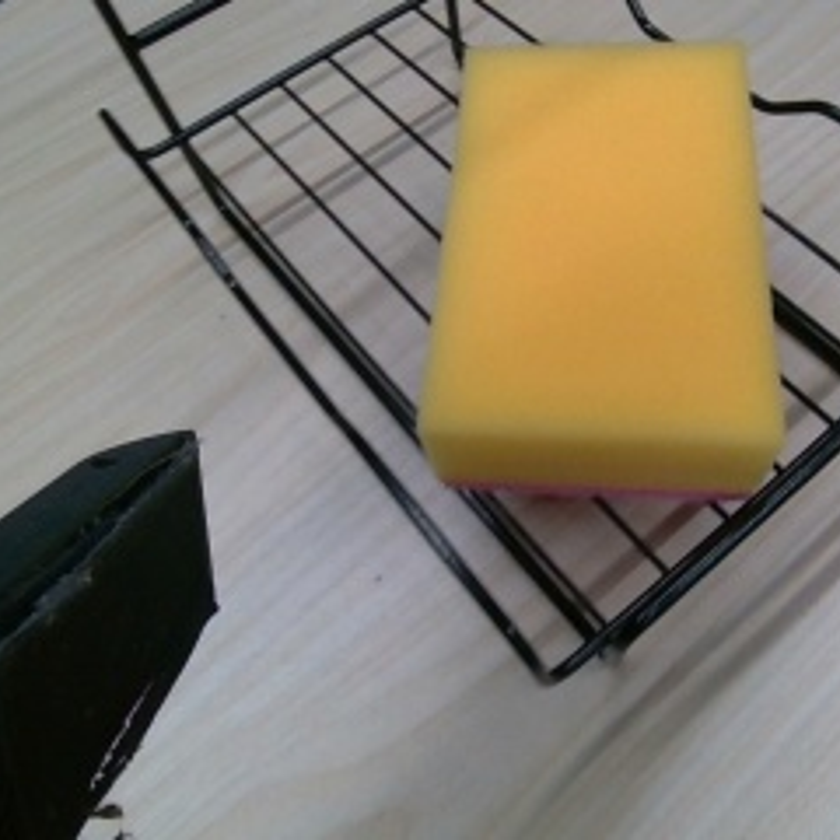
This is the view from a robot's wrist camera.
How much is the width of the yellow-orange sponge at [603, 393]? about 68 millimeters
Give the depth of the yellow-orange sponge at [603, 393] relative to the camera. about 149 millimeters
